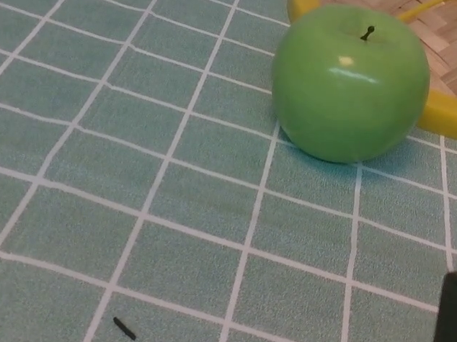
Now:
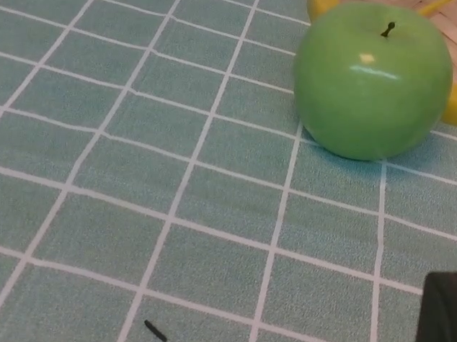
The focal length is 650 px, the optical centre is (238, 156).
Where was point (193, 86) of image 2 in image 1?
[170, 83]
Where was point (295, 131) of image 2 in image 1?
[272, 131]
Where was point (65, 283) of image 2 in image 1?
[33, 277]
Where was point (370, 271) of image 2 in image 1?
[343, 273]
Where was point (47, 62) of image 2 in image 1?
[22, 53]
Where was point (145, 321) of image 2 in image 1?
[114, 318]
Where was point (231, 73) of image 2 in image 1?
[209, 71]
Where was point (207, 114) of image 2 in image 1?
[184, 111]
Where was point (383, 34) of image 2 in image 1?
[362, 37]
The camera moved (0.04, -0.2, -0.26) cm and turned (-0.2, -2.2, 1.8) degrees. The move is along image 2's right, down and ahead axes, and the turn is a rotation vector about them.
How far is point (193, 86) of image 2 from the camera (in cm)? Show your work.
Match in image 1: (170, 83)
Lens distortion: small
With the camera's turn undone = (170, 83) rotated by (0.2, 2.2, -1.8) degrees = (193, 83)
Parallax in y = 83 - 86 = -3 px, too small to triangulate
Estimated depth: about 35.6 cm
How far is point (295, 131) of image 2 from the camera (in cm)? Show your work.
Match in image 1: (272, 131)
Lens distortion: small
With the camera's turn undone = (272, 131) rotated by (0.2, 2.2, -1.8) degrees = (296, 127)
Parallax in y = 127 - 131 = -4 px, too small to triangulate
Estimated depth: about 34.7 cm
